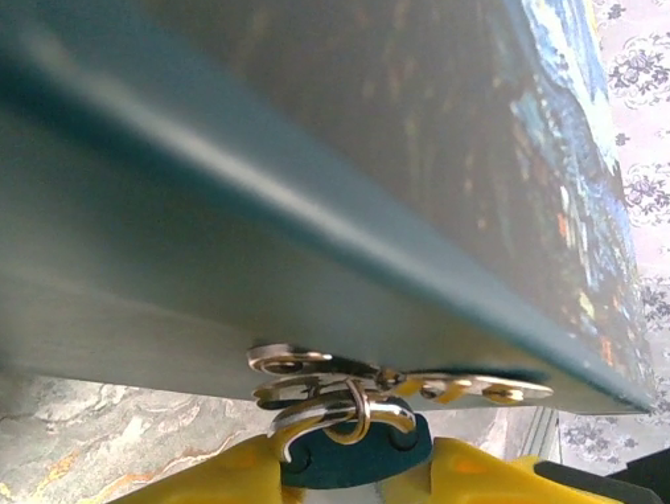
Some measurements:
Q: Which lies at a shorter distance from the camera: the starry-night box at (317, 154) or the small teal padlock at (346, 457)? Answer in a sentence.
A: Between the starry-night box at (317, 154) and the small teal padlock at (346, 457), the one that comes first in depth is the starry-night box.
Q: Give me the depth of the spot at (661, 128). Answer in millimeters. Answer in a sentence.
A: Looking through the camera, the spot at (661, 128) is about 483 mm away.
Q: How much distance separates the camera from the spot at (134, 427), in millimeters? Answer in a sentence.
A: Seen from the camera, the spot at (134, 427) lies at a depth of 119 mm.
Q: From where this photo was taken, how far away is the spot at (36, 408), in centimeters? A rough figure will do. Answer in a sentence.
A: The spot at (36, 408) appears at a camera distance of 10 cm.
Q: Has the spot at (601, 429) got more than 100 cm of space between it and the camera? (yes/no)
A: no
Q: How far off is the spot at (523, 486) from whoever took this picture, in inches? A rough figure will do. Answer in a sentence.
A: The spot at (523, 486) lies at roughly 3 in from the camera.
